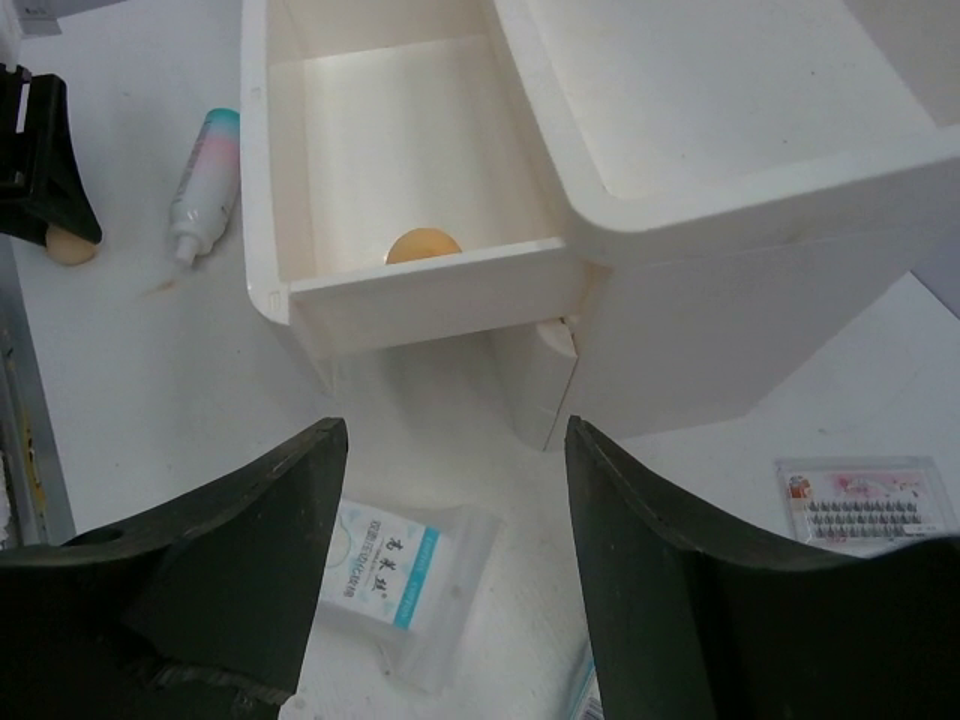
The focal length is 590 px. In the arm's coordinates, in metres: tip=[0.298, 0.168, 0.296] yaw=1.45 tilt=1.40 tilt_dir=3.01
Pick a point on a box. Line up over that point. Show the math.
Box: at (438, 306)
Where the gripper would land: (449, 589)
Offset right in the picture ≈ -0.009 m
Offset up in the picture ≈ 0.096 m
Picture right, in the arm's axes = (cos(yaw), sin(yaw)) = (cos(1.45), sin(1.45)) = (0.121, 0.993)
Picture up, in the arm's axes = (-sin(yaw), cos(yaw)) = (-0.993, 0.121)
Move = offset right * picture right + offset up * picture up = -0.009 * (0.121, 0.993) + 0.096 * (-0.993, 0.121) = (-0.096, 0.003) m
Goal = tip + move = (0.298, 0.168) + (-0.096, 0.003) = (0.202, 0.171) m
Length of the move = sqrt((-0.096)^2 + 0.003^2) = 0.096 m
Lined up already (within 0.02 m)? 0.096 >= 0.02, so no
